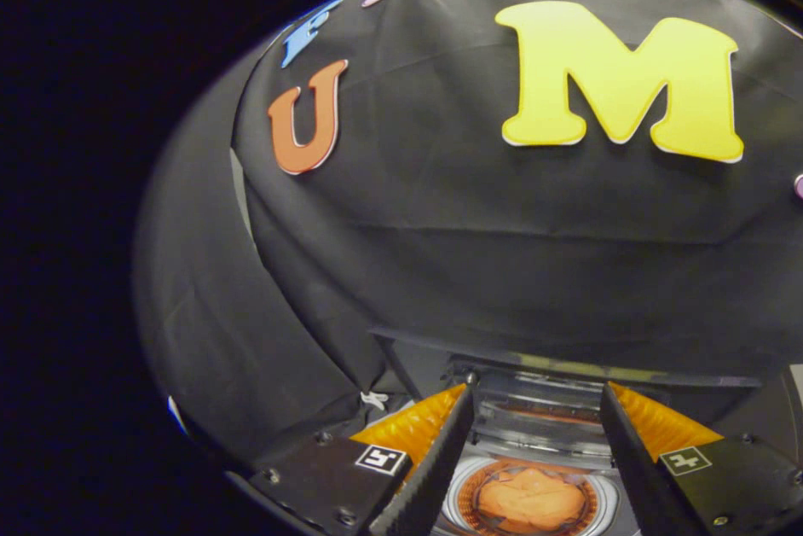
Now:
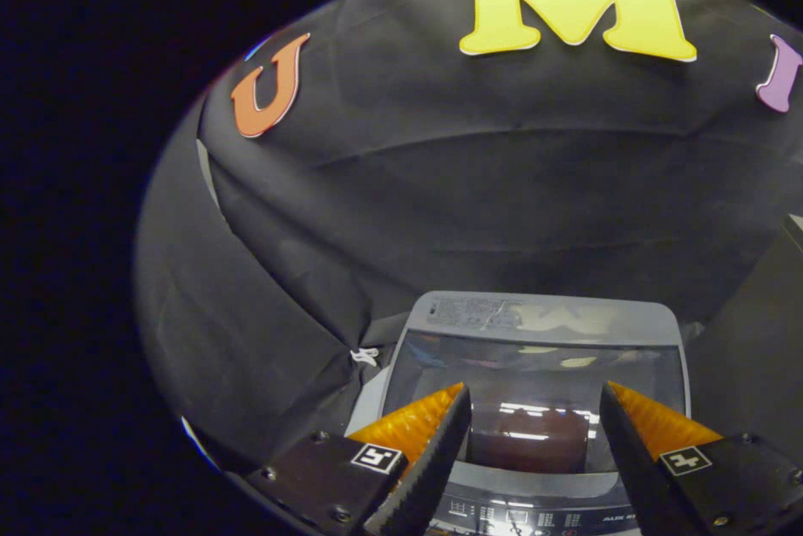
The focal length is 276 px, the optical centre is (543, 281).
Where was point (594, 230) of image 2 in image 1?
[614, 328]
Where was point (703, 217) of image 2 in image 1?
[722, 317]
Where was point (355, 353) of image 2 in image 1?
[364, 395]
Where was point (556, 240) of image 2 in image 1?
[576, 334]
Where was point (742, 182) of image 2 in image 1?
[764, 283]
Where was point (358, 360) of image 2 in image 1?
[366, 401]
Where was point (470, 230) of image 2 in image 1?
[495, 316]
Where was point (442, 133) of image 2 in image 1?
[479, 225]
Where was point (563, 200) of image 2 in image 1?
[588, 300]
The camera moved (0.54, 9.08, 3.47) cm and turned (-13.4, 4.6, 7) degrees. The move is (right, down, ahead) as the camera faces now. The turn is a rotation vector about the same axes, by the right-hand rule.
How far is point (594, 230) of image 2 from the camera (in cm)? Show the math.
Match in image 1: (614, 328)
Lens distortion: too large to triangulate
Depth by eye ~ 59.7 cm
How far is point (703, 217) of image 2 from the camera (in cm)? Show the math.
Match in image 1: (722, 317)
Lens distortion: too large to triangulate
Depth by eye ~ 55.9 cm
